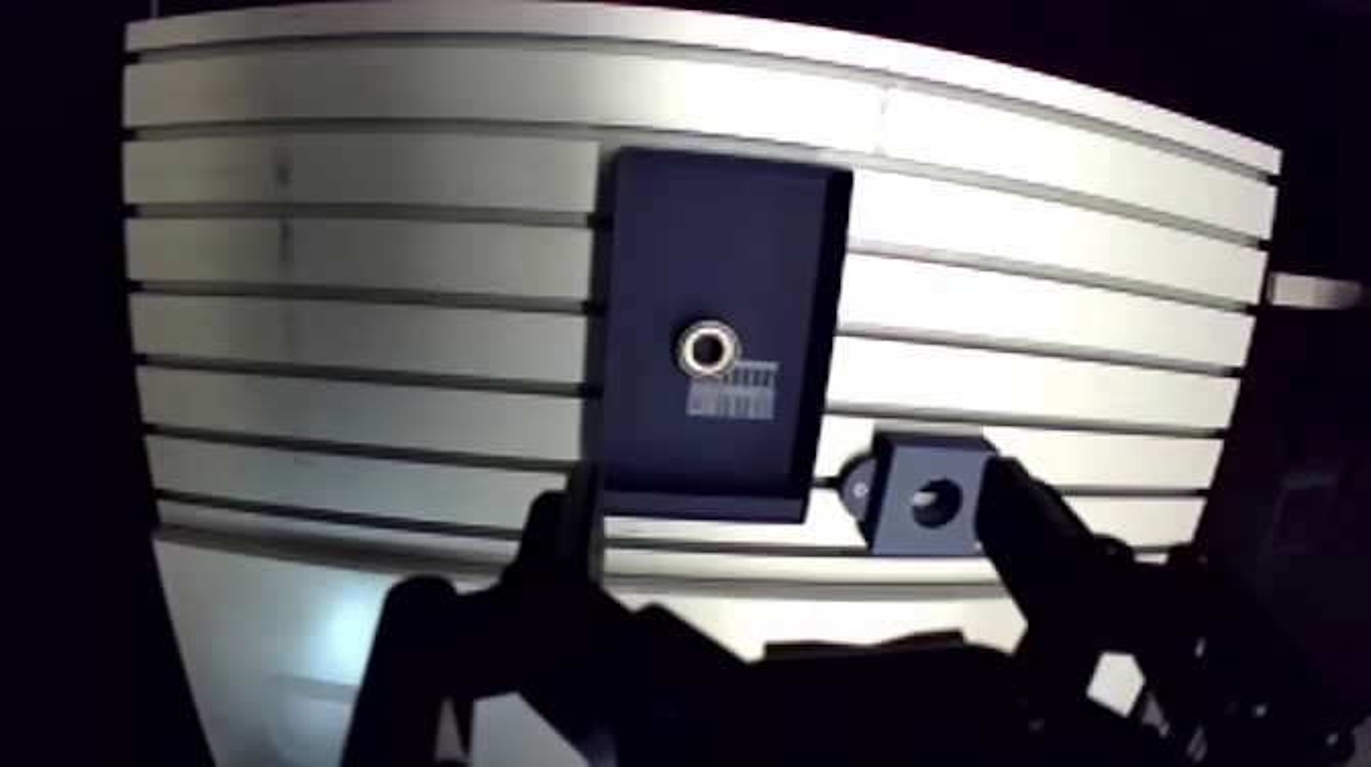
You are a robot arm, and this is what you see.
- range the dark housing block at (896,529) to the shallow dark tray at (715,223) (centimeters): 21.9
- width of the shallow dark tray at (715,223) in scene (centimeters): 14.0
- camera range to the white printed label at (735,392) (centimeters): 45.6
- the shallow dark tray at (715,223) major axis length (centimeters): 20.7
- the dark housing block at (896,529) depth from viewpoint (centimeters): 46.9
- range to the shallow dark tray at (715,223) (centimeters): 42.5
